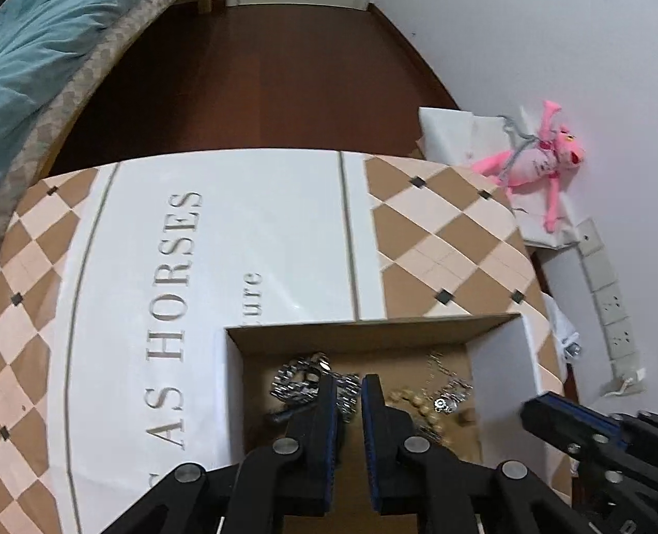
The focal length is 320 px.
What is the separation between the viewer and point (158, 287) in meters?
0.214

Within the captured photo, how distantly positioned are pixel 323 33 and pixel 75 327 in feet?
5.819

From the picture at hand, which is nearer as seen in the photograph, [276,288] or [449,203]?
[276,288]

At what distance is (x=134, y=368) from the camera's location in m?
0.184

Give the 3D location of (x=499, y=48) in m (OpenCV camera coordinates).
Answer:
(0.543, -0.748, 0.755)

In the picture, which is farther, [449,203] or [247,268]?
[449,203]

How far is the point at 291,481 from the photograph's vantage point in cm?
6.3

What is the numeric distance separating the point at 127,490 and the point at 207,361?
0.116 m

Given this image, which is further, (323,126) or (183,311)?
(323,126)

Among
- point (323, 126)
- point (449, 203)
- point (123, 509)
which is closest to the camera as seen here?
point (123, 509)

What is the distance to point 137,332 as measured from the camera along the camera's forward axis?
0.643 feet

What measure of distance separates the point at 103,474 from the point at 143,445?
0.151ft

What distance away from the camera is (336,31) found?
1414 mm

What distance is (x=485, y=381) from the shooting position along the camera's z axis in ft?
0.659

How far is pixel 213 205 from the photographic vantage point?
9.92 inches

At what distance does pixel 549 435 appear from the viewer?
10.6cm

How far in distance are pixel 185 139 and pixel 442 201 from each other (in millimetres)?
886

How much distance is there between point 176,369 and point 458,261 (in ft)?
0.800

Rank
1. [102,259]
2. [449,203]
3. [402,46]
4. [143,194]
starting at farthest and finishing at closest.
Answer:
1. [402,46]
2. [449,203]
3. [143,194]
4. [102,259]

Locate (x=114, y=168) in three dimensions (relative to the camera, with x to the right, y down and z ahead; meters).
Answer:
(-0.216, -0.105, 0.256)

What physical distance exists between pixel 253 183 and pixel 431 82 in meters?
1.320

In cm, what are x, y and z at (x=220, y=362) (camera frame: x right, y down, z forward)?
(-4.9, 4.2, 13.2)

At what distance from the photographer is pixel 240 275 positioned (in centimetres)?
22.8
